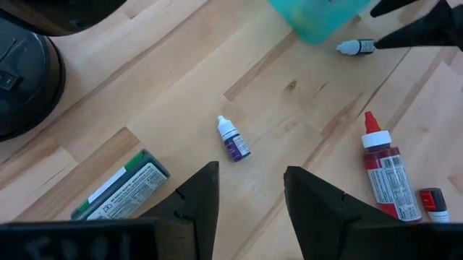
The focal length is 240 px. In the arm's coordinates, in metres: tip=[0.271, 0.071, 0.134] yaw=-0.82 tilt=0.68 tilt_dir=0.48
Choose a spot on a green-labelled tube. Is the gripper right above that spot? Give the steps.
Green-labelled tube: at (119, 189)
Spot straight below the gripper: (216, 192)
Error right in the image ~ -0.082 m
Error up in the image ~ -0.001 m
Image right, in the arm's axes = (cos(yaw), sin(yaw)) = (cos(-0.82), sin(-0.82)) = (0.682, -0.731)
Image up, in the arm's axes = (-sin(yaw), cos(yaw)) = (0.731, 0.682)
Move = error right * image right + error up * image up = -0.082 * (0.682, -0.731) + (-0.001) * (0.731, 0.682) = (-0.057, 0.059) m
New position = tip + move = (0.271, 0.071) + (-0.057, 0.059) = (0.214, 0.130) m
Distance to move = sqrt((-0.057)**2 + 0.059**2) = 0.082 m
Lined up (within 0.02 m)? 0.082 >= 0.02, so no
